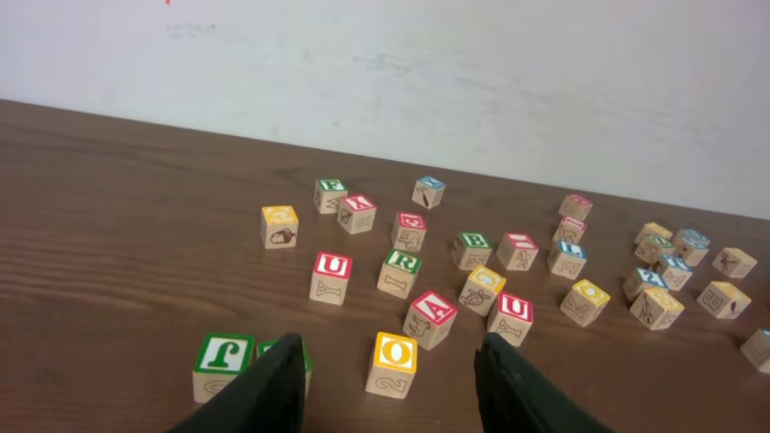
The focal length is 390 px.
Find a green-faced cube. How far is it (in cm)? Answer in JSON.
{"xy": [402, 264], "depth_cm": 35.3}
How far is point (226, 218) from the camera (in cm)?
40.5
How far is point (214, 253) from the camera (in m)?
0.357
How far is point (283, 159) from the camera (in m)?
0.551
